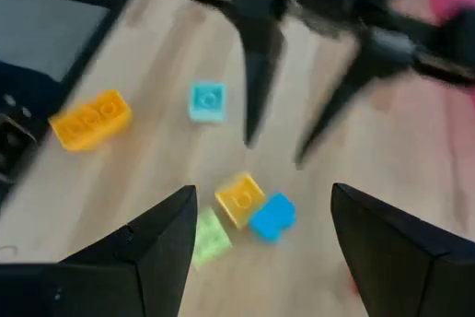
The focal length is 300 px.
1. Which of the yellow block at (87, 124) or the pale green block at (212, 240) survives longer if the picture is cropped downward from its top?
the pale green block
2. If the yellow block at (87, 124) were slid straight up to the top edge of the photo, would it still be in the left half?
yes
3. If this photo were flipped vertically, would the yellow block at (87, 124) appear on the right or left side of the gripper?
left
